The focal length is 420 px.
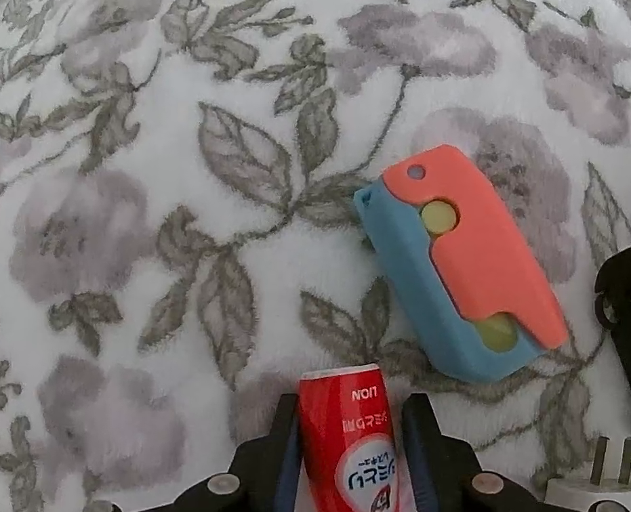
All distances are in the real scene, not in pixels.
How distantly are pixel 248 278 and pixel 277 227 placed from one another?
0.064 ft

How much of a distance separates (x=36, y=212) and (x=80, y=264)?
41 millimetres

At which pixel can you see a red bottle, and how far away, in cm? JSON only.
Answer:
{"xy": [350, 462], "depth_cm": 9.9}

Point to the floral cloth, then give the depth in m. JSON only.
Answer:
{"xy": [81, 174], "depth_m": 0.156}

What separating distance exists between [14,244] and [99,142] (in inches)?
2.32

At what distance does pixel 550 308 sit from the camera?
106 millimetres

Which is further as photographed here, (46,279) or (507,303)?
(46,279)

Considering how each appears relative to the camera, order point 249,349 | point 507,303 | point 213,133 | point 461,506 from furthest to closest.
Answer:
point 213,133
point 249,349
point 507,303
point 461,506

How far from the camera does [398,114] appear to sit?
150mm

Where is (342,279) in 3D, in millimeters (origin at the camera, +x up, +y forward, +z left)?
(-7, 133, -9)

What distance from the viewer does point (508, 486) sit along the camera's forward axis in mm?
69

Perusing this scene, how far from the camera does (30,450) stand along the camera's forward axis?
125 mm

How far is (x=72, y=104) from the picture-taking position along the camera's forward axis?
170 millimetres

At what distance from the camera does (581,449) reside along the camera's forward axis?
0.357ft

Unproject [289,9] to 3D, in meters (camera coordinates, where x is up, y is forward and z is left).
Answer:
(0.117, 0.173, 0.015)

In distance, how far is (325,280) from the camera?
0.438 ft

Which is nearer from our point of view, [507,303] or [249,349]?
[507,303]

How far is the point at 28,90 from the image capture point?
18.0 centimetres

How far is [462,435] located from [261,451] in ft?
0.21
